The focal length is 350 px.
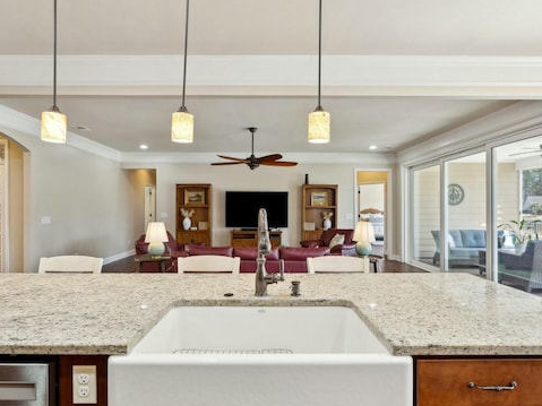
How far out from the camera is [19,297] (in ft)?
4.64

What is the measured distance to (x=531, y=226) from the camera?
432cm

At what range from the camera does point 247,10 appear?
2.22 metres

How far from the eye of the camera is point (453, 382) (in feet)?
3.20

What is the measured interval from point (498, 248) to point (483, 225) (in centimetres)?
50

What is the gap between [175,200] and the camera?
7.69m

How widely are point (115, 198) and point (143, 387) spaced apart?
739cm

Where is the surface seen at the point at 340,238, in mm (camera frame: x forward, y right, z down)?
(5982, 1178, 606)

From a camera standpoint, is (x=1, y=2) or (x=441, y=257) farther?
(x=441, y=257)

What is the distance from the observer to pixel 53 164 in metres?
5.31

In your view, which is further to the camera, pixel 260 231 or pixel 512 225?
pixel 512 225

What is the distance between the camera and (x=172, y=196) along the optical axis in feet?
25.4

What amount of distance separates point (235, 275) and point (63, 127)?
1.16 meters

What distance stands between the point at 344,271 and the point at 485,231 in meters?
3.64

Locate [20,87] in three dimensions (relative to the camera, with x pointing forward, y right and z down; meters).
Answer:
(2.80, -2.06, -0.95)

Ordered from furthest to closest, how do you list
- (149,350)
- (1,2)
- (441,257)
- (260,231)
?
(441,257) > (1,2) > (260,231) > (149,350)

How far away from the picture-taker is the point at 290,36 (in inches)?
100

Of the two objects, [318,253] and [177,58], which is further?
[318,253]

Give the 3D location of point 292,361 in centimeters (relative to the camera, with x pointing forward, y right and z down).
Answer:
(91, 6, 42)

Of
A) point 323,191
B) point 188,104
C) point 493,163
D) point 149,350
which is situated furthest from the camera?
point 323,191

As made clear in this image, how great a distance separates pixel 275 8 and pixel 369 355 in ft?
6.83

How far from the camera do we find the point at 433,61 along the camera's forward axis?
114 inches

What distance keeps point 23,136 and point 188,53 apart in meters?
3.32
